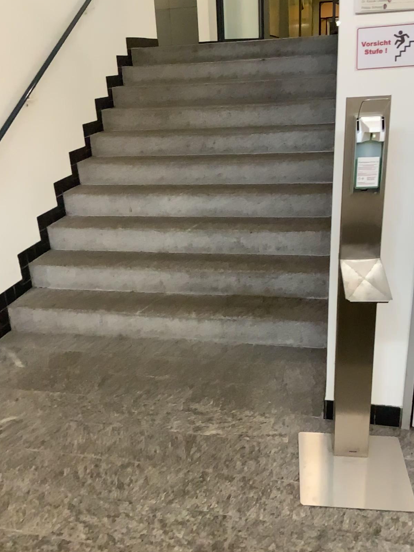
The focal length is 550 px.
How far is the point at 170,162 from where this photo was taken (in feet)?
13.7

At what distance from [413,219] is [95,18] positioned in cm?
363

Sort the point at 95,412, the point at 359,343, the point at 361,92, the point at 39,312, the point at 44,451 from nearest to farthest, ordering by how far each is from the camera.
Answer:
the point at 361,92
the point at 359,343
the point at 44,451
the point at 95,412
the point at 39,312

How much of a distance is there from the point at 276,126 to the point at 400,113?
2.42 metres

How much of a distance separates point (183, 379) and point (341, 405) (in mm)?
819

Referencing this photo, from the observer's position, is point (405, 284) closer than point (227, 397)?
Yes

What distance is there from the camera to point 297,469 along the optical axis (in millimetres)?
2105

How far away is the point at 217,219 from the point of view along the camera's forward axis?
3665mm

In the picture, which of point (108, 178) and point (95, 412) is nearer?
point (95, 412)

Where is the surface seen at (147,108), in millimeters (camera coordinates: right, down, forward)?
(-521, -1466, 4807)

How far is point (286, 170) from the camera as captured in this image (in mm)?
3871

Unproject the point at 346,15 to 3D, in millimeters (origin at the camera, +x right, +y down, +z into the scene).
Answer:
(457, -856, 1808)

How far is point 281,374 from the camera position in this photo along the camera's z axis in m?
2.74

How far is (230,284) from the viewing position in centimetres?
326

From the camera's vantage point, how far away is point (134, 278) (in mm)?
3388

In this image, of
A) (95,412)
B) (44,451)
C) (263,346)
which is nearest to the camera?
(44,451)

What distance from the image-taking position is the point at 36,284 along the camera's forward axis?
3.46 m

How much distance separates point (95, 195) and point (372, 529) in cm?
291

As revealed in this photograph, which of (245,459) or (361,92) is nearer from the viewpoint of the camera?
(361,92)

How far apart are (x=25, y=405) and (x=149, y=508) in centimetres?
94

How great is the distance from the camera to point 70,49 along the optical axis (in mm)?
4081

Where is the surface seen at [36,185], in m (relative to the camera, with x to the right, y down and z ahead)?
(-1.13, -0.60, 3.63)

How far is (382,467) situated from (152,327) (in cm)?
151
